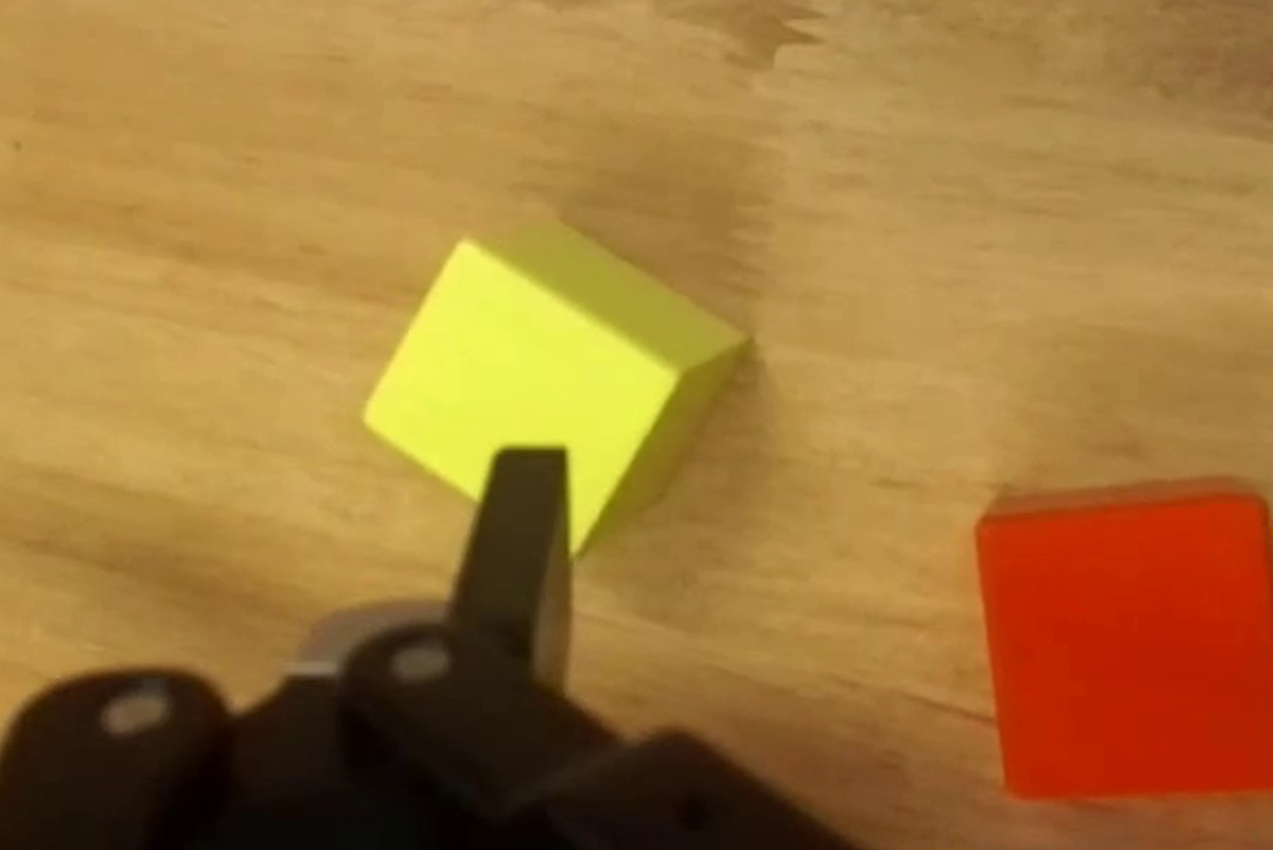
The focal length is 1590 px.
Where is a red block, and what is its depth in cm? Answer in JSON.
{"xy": [1126, 577], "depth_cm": 18.2}
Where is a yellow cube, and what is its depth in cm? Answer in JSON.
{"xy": [557, 353], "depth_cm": 19.7}
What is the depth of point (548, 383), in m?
0.20
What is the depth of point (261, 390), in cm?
23.9
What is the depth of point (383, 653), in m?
0.11
